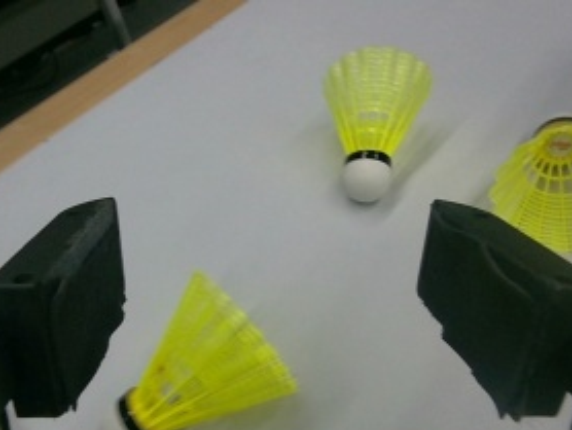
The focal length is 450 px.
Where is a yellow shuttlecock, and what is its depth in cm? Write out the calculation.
Location: (377, 79)
Edges: (328, 103), (403, 135)
Size in pixels = sqrt((403 - 328)^2 + (135 - 103)^2) = 82 px
Actual size: about 4.9 cm
Distance = focal length * actual size / size in pixels = 450 * 4.9 / 82 = 26.9 cm
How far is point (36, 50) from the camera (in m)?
1.60
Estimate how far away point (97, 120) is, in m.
0.37
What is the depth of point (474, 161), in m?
0.27
